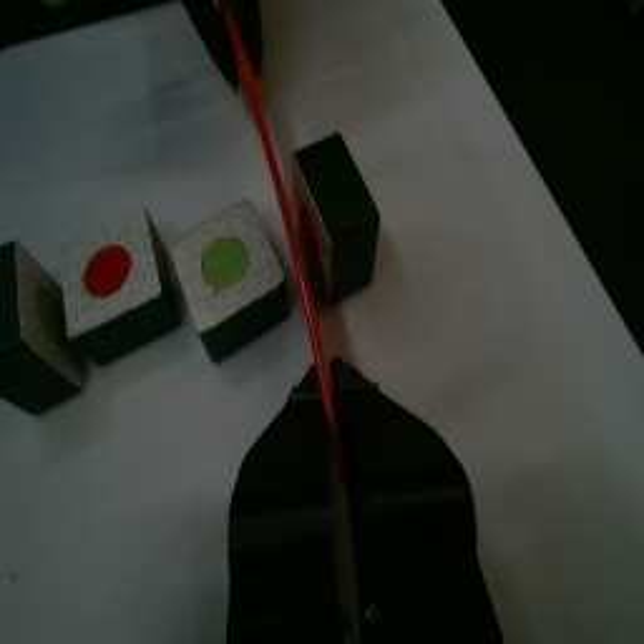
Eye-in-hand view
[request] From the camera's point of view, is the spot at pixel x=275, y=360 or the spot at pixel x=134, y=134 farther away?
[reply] The spot at pixel x=134, y=134.
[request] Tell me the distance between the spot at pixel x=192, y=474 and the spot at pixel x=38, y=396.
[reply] 6.1 cm.
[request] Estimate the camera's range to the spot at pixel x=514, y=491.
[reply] 13.3 cm.
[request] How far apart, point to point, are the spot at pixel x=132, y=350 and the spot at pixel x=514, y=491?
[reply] 14.8 cm.
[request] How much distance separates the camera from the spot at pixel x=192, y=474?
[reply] 13.9 cm.
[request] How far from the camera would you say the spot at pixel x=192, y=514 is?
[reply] 13.4 cm.
